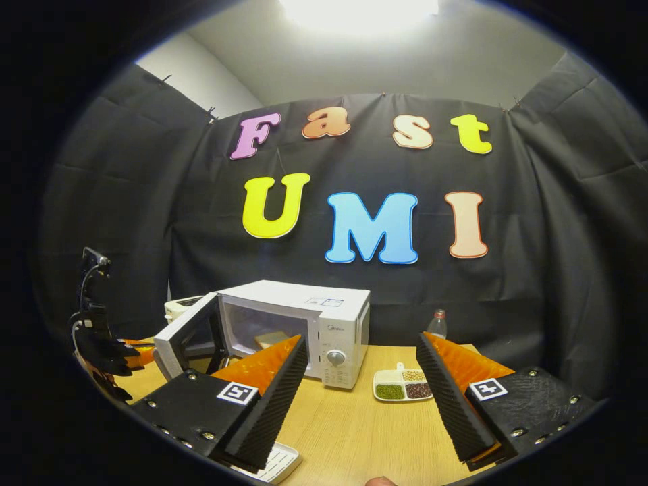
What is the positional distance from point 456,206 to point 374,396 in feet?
2.530

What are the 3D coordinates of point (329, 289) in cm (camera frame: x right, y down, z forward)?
(1.4, 17.1, 69.3)

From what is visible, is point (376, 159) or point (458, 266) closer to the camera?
point (458, 266)

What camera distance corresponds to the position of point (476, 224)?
0.666 m

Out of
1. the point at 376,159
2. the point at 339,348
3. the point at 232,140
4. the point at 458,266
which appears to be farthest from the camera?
the point at 232,140

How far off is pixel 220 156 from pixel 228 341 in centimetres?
105.0

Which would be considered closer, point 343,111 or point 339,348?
point 339,348

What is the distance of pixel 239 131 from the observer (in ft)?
3.433

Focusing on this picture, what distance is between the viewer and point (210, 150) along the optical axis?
1078 millimetres

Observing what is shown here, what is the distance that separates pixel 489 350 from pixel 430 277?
0.438 metres

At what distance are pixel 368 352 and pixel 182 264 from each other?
1.015 m

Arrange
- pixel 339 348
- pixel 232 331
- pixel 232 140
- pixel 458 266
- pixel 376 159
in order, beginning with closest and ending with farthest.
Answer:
pixel 339 348 < pixel 232 331 < pixel 458 266 < pixel 376 159 < pixel 232 140

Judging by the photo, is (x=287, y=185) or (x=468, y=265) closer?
(x=468, y=265)

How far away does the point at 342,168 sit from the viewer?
85.4 centimetres

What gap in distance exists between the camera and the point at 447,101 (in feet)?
2.513

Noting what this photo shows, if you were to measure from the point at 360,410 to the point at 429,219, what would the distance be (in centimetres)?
72.9

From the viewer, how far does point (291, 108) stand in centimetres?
99.9

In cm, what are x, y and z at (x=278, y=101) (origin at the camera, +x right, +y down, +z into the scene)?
(-66.7, -200.3, 214.7)

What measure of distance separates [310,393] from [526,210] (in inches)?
40.21

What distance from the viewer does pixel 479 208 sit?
669 millimetres

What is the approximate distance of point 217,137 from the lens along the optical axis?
1.092 meters

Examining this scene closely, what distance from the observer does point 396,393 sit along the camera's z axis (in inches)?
14.23

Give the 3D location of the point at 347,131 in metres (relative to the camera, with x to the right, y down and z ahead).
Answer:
(0.090, -0.587, 0.875)
